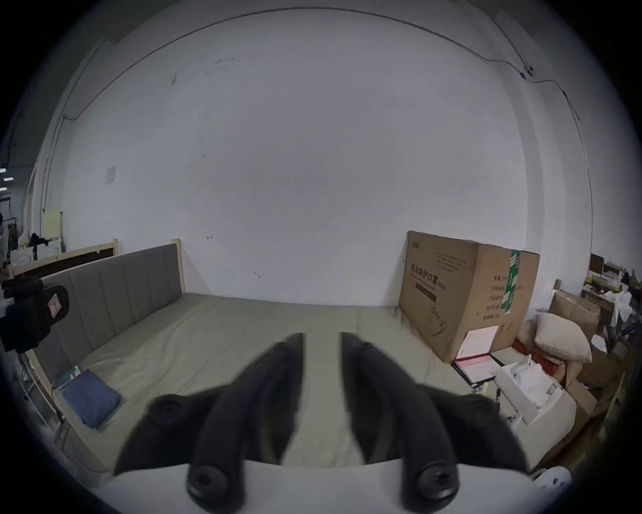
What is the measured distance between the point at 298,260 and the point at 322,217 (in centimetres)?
29.1

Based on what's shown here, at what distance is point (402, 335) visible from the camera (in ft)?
2.69

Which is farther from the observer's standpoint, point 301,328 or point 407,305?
point 407,305

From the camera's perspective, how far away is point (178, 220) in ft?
3.46

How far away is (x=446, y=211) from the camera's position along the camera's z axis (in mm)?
1051

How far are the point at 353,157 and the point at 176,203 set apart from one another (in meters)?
1.21

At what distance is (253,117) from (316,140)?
44.6 cm

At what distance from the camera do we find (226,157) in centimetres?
99.0

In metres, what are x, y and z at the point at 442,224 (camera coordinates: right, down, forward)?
(0.793, -0.213, 1.069)

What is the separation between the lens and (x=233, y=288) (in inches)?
45.21

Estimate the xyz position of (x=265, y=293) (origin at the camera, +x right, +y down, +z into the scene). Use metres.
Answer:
(-0.350, 0.228, 1.153)

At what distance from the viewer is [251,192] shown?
1037 millimetres

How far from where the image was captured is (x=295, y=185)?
3.385 ft

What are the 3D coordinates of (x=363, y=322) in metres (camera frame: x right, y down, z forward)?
(0.227, 0.342, 0.954)

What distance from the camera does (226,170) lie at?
100.6cm

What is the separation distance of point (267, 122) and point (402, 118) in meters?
0.85

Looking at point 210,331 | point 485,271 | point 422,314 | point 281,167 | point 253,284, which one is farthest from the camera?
point 253,284

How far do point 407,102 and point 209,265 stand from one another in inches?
67.59

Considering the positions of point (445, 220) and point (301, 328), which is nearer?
point (301, 328)

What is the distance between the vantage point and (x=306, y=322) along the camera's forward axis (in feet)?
3.04

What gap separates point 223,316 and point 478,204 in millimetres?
1809

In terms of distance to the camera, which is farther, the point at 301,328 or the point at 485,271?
the point at 301,328

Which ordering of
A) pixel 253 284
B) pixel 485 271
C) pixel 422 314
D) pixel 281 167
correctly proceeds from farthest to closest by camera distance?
1. pixel 253 284
2. pixel 281 167
3. pixel 422 314
4. pixel 485 271
